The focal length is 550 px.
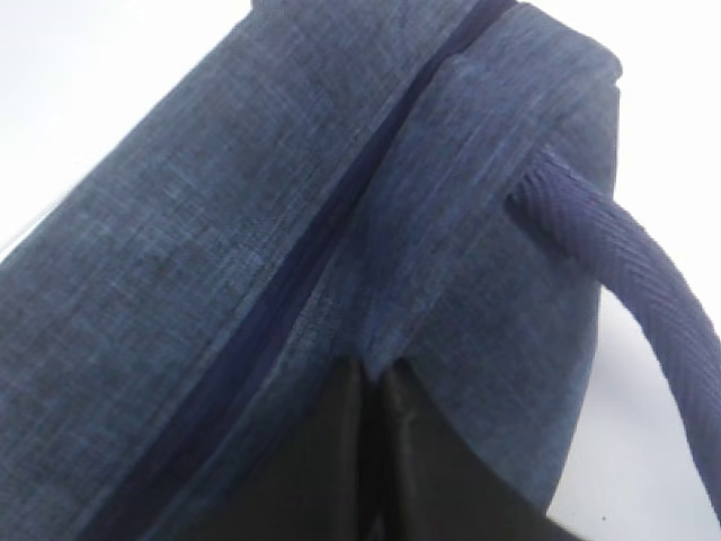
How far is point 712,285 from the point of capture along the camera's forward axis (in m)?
0.255

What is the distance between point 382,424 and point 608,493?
178mm

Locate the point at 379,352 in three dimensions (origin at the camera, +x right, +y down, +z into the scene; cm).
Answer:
(0.4, 2.1, 11.6)

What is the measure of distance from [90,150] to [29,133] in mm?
41

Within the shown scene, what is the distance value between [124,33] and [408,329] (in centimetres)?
33.1

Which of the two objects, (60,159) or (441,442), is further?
(60,159)

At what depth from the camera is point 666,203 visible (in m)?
0.279

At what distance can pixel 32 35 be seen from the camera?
31.8 centimetres

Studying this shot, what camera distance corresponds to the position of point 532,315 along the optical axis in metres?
0.129

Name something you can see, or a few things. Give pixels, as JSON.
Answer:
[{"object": "strap handle", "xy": [631, 282]}]

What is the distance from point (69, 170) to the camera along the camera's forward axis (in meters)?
0.375

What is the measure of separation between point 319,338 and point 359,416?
0.028 m

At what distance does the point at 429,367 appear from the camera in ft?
0.386

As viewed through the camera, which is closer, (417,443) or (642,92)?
(417,443)

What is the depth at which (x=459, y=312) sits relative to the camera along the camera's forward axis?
0.119m

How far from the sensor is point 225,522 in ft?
0.211

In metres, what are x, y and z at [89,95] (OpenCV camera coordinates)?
(-0.175, -0.101, 0.361)

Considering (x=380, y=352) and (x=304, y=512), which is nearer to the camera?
(x=304, y=512)
